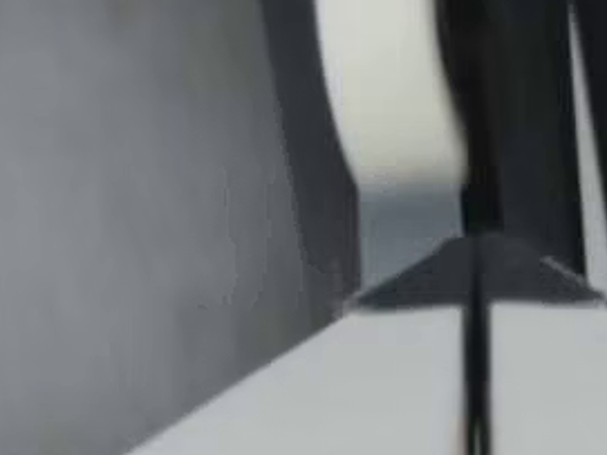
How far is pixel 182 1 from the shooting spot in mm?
327

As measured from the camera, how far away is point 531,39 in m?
0.267

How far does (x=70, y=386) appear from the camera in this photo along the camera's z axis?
0.326 meters

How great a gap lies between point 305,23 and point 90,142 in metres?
0.075

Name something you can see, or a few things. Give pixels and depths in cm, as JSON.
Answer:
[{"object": "roll", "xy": [390, 48], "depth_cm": 25.0}]

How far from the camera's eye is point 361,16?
25.1 centimetres

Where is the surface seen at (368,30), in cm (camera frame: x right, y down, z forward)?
(1.1, -3.4, 25.1)

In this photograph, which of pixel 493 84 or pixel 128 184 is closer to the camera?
pixel 493 84

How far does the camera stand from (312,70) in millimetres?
275

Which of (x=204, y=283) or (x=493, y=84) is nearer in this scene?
(x=493, y=84)

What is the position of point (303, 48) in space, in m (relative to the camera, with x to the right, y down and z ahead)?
(0.000, -0.034, 0.276)

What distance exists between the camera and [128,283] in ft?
1.065

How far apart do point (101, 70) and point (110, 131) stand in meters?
0.014

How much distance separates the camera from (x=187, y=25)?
0.326m

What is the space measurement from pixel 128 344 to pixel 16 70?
0.224 ft

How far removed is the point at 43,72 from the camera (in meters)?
0.334
